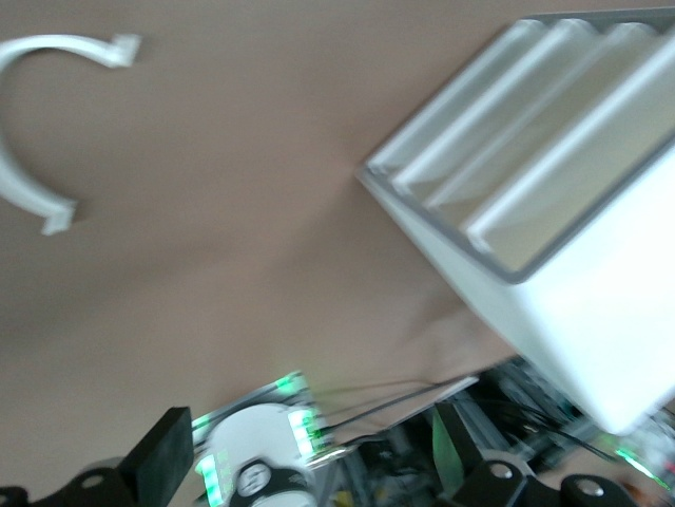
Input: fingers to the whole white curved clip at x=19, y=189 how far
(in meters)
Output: About 0.373 meters
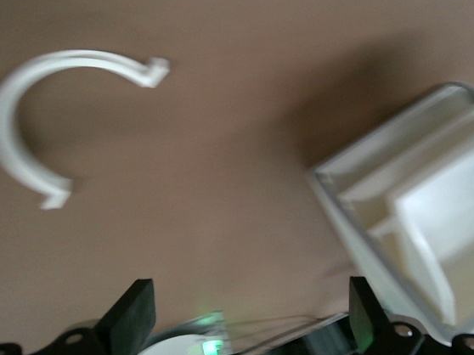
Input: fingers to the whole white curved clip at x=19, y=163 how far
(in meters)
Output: About 0.287 meters
